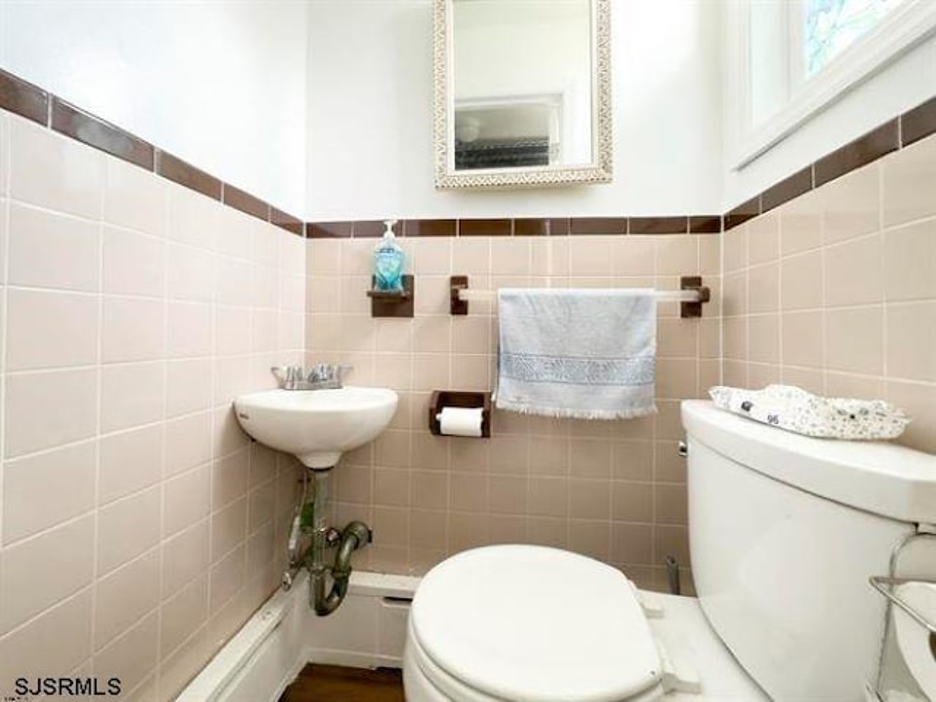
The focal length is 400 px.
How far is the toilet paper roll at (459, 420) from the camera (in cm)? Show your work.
Edges: (436, 418), (483, 420)
Physical size ≈ 13.3 cm
Apparent size = √((483 - 436)² + (420 - 418)²) = 47 px
Depth = focal length × physical size / apparent size = 400 × 13.3 / 47 = 113.2 cm
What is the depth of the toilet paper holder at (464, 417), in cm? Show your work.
Edges: (428, 414), (491, 414)
Physical size ≈ 19.1 cm
Apparent size = 491 - 428 = 63 px
Depth = focal length × physical size / apparent size = 400 × 19.1 / 63 = 121.3 cm
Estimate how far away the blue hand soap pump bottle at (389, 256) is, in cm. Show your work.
Edges: (392, 219), (388, 292)
Physical size ≈ 21.8 cm
Apparent size = √((392 - 388)² + (292 - 219)²) = 73 px
Depth = focal length × physical size / apparent size = 400 × 21.8 / 73 = 119.5 cm
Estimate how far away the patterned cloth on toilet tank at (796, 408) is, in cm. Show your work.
Edges: (708, 396), (905, 429)
Physical size ≈ 29.1 cm
Apparent size = √((905 - 708)² + (429 - 396)²) = 200 px
Depth = focal length × physical size / apparent size = 400 × 29.1 / 200 = 58.2 cm
